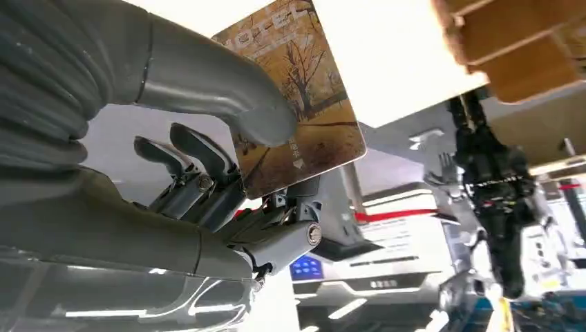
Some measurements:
**depth from camera for the surface at (x=502, y=231)
Roughly is fine. Don't use digits.**
Five feet

**is the surface at (x=538, y=261) more distant from the lens than the surface at (x=412, y=106)
Reply YES or NO.**
YES

**How much distance separates the camera from the surface at (x=522, y=307)? Roughly is fine. Don't use digits.**
Five feet

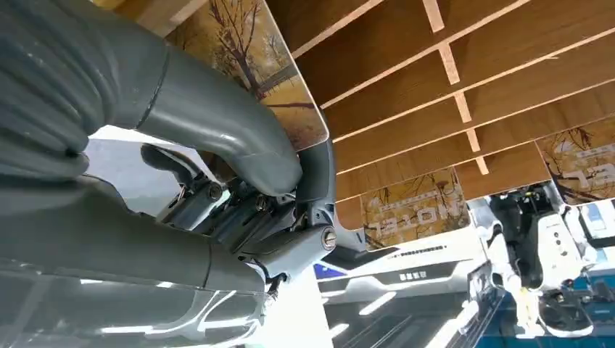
**depth from camera for the surface at (x=331, y=262)
Roughly is fine. Don't use digits.**
Four feet

**is the surface at (x=464, y=237) more distant from the lens than the surface at (x=566, y=283)
Reply YES or NO.**
YES

**How much distance separates the camera from the surface at (x=523, y=259)? Roughly is fine. Don't use digits.**
Five feet

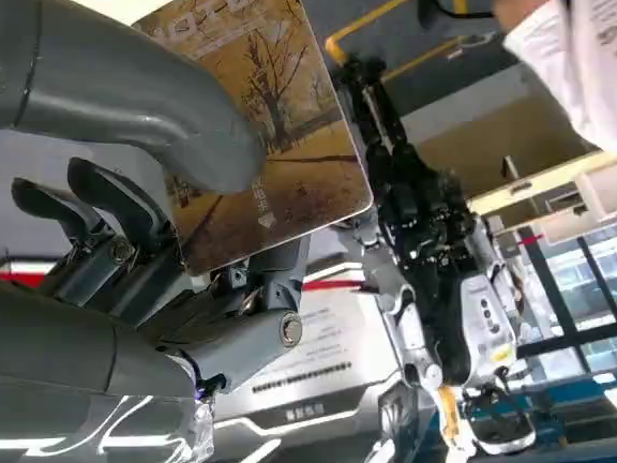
**depth from camera for the surface at (x=431, y=372)
Roughly is fine. Don't use digits.**
Five feet

**How much distance separates the camera from the surface at (x=466, y=434)? Roughly is fine. Don't use digits.**
Six feet

